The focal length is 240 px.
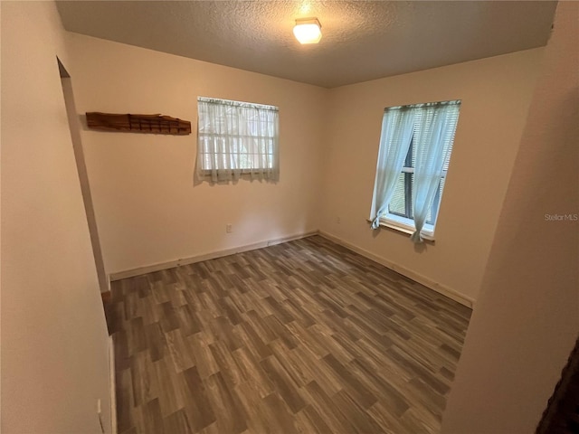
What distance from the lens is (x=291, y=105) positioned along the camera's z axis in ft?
11.1

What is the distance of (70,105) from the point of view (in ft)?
6.79

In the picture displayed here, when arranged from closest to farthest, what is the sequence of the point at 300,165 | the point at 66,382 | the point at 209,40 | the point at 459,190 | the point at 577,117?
the point at 577,117, the point at 66,382, the point at 209,40, the point at 459,190, the point at 300,165

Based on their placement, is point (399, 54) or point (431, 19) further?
point (399, 54)

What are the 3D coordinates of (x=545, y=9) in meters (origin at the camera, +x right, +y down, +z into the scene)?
(1.44, -1.17, 1.37)

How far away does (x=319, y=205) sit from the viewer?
417 cm

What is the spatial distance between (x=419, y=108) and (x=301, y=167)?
1700 mm

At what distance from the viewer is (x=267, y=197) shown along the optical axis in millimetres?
3527

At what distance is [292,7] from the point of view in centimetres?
152

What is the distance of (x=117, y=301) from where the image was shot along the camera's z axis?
231 centimetres

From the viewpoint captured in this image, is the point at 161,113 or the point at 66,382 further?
the point at 161,113

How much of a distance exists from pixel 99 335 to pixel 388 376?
1827 mm

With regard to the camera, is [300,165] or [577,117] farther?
[300,165]

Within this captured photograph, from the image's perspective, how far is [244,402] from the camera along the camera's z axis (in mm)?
1458

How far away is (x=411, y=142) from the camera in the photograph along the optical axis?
9.25 feet

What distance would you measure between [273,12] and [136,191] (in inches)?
83.1

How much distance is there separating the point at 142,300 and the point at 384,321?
7.48 feet

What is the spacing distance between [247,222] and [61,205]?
8.28 feet

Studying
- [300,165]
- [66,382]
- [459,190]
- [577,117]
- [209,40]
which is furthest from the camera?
[300,165]

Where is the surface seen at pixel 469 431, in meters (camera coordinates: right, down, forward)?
(0.47, 0.56, 0.64)

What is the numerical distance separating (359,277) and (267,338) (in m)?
1.44

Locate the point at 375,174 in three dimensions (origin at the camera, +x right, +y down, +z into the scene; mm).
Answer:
(1136, -565, 3197)

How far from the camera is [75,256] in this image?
105cm
